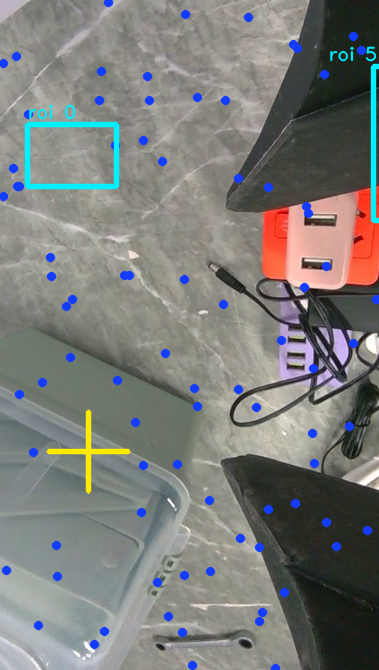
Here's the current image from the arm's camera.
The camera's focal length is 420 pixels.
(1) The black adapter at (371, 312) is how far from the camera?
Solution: 9.3 inches.
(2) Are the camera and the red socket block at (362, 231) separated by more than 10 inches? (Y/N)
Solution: N.
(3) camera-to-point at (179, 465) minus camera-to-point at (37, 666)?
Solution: 2.8 inches.
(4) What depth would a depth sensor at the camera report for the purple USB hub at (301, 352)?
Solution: 12.2 inches.
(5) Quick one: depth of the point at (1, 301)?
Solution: 15.7 inches.
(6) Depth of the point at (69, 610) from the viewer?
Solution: 8.2 inches.
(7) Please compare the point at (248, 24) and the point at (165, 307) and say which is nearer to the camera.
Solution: The point at (248, 24).
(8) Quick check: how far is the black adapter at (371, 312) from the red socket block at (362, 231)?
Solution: 2.1 inches.
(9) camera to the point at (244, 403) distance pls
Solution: 14.6 inches.
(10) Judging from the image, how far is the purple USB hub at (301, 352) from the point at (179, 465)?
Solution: 4.6 inches.
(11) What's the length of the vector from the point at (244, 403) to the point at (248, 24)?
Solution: 11.1 inches.
